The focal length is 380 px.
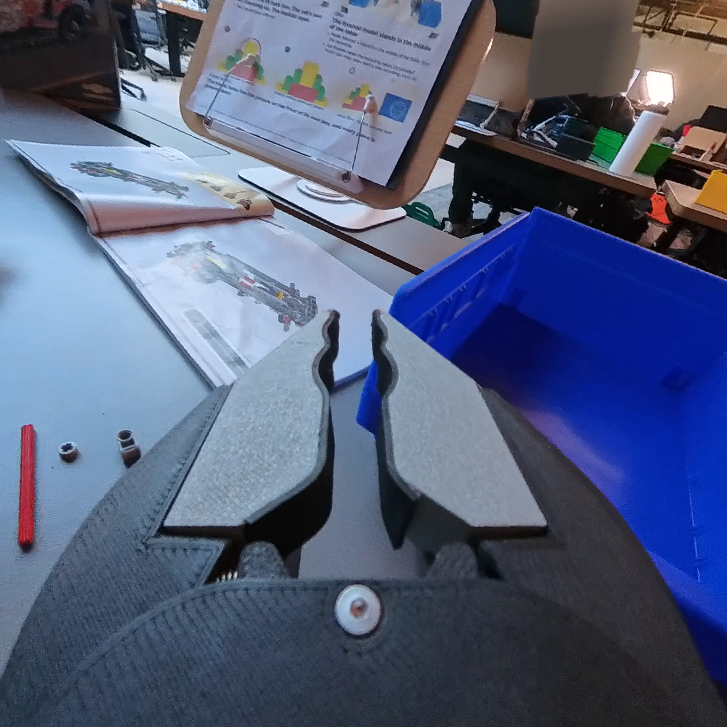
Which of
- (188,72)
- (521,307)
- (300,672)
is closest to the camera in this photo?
(300,672)

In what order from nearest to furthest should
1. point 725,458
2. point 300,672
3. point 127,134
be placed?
point 300,672 → point 725,458 → point 127,134

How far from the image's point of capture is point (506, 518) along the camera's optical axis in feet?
0.22

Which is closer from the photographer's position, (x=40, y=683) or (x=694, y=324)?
(x=40, y=683)

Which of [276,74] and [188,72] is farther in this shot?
[188,72]

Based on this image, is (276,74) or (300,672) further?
(276,74)

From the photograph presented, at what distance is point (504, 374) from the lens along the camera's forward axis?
0.32 metres

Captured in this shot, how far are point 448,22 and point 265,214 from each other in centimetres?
27.3

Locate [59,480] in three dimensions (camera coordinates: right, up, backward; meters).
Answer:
(-0.140, -0.054, -0.173)

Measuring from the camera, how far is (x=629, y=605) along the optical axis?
0.06 m

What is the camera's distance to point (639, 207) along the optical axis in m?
2.59

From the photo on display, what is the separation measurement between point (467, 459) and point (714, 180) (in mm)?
1723

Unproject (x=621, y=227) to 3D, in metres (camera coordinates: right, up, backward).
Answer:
(1.110, 0.590, -1.634)

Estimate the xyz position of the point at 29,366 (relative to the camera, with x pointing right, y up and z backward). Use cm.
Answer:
(-19.3, -0.1, -21.5)

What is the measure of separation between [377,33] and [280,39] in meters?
0.12

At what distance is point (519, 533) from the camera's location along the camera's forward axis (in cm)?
6.5

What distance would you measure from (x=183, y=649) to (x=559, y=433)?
0.28 meters

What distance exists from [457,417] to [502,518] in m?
0.03

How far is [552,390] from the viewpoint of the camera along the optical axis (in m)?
0.32

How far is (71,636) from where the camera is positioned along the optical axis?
5.1 cm

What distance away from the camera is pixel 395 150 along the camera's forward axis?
39.7 cm

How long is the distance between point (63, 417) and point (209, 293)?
0.14 metres

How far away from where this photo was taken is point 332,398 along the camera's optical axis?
25.4 centimetres
